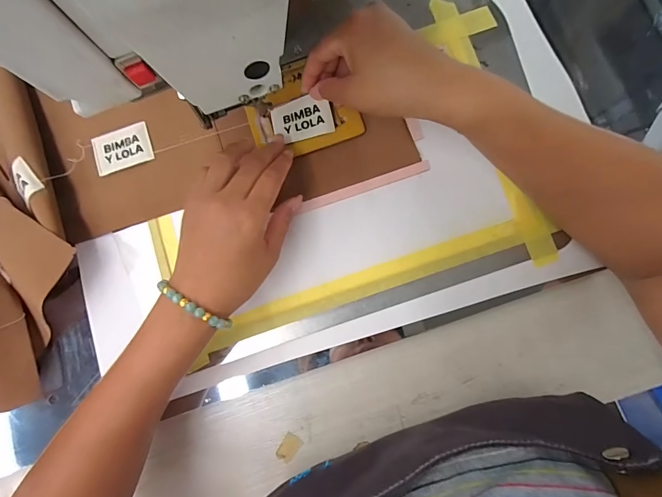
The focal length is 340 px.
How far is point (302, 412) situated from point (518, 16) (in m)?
0.445

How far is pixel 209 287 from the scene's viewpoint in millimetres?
257

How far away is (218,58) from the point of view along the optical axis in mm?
215

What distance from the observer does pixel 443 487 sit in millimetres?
195

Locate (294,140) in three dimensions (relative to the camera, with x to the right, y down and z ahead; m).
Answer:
(-0.035, -0.105, 0.331)

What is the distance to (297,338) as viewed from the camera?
32.5 centimetres

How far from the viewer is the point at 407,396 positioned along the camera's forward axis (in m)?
0.324

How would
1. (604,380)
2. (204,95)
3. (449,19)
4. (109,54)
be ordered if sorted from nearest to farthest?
(109,54) → (204,95) → (604,380) → (449,19)

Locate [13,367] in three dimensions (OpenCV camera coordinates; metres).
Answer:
(-0.285, 0.107, 0.304)

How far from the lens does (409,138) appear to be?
333 millimetres

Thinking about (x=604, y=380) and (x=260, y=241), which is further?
(x=604, y=380)

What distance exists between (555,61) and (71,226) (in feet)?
1.622

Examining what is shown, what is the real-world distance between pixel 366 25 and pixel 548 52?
0.206 meters

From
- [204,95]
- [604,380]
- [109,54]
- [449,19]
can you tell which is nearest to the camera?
[109,54]

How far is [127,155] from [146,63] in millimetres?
175

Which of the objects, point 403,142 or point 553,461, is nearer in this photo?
point 553,461

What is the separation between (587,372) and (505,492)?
0.647ft

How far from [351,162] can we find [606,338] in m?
0.288

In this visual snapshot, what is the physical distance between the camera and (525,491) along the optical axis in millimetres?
183

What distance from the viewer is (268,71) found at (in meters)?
0.238

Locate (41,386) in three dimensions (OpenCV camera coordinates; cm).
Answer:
(-26.9, 12.9, 31.5)

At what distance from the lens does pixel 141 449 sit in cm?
26.4

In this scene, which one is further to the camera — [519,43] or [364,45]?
[519,43]
